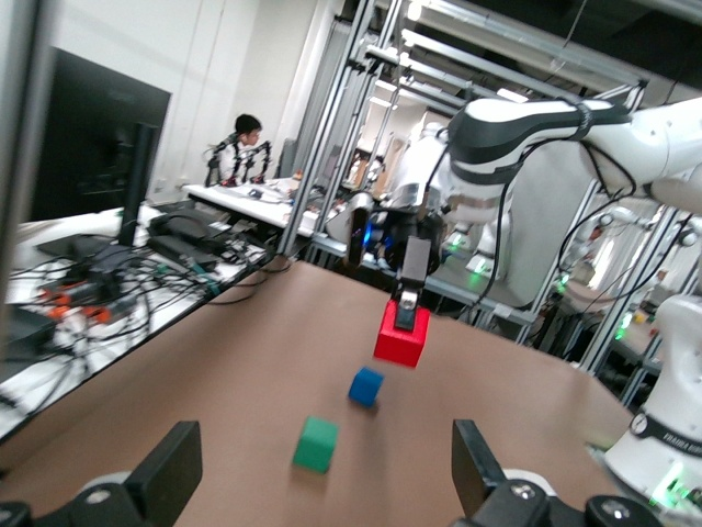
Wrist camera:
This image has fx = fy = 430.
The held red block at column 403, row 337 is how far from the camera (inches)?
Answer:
21.9 in
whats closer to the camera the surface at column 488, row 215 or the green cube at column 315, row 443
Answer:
the green cube at column 315, row 443
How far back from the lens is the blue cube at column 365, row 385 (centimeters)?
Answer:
80.3 cm
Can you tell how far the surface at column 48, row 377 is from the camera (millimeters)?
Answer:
577 mm
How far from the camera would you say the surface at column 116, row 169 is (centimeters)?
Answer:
102.4 cm
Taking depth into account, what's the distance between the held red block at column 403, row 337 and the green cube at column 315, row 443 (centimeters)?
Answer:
19.3 cm
